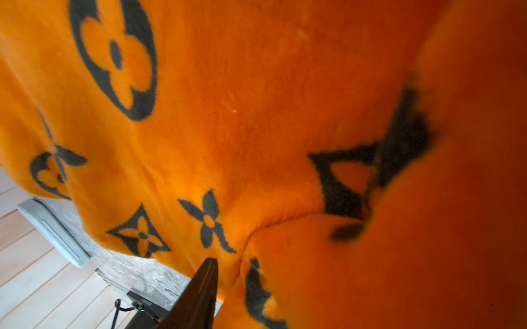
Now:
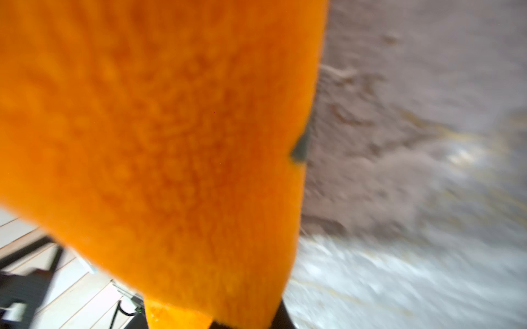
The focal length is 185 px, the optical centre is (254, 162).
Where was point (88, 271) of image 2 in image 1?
[70, 261]
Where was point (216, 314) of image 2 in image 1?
moved
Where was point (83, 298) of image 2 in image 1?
[62, 291]
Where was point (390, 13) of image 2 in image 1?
out of view
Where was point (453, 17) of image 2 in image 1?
out of view
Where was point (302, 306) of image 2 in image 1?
out of view
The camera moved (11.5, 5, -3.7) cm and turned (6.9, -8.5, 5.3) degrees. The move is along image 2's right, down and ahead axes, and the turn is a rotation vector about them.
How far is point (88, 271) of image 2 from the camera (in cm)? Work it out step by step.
In image 1: (70, 261)
Lens distortion: small, but non-square pixels can throw off triangulation
Estimated depth ≈ 61.9 cm
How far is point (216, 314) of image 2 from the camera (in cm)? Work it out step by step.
In image 1: it moved, so can't triangulate
Estimated depth ≈ 6.3 cm
